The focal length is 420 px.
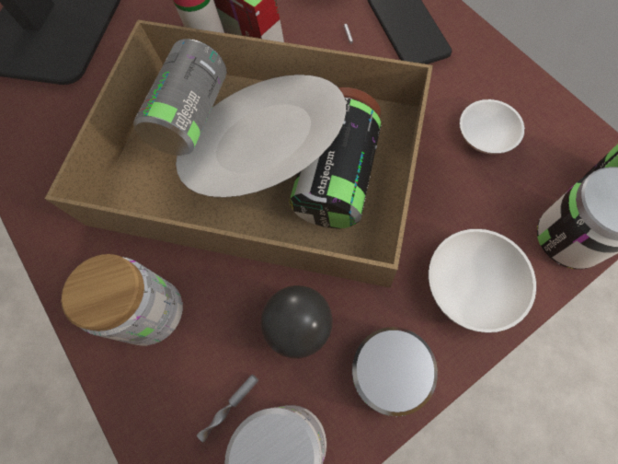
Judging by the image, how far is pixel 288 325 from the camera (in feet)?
1.305

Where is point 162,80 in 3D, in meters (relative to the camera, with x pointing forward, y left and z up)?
(0.469, 0.159, 0.165)

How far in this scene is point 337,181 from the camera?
17.17 inches

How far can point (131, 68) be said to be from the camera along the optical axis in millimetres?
557

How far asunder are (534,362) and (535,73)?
76.9cm

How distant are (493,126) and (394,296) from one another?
267 millimetres

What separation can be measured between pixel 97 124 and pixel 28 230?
15.9 cm

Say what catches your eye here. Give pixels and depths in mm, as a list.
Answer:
- can [181,98]: 462 mm
- bowl [482,281]: 464 mm

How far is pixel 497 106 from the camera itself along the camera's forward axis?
530mm

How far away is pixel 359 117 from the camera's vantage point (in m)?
0.466

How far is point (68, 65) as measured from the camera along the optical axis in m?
0.624

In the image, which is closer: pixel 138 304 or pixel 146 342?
pixel 138 304

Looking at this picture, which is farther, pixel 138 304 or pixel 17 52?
pixel 17 52

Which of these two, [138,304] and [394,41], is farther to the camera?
[394,41]

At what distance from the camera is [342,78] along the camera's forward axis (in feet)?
1.800

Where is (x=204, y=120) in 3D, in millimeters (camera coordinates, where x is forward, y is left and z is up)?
(491, 119, 128)

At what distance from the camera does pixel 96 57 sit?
639 mm

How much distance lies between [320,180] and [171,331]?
233 millimetres
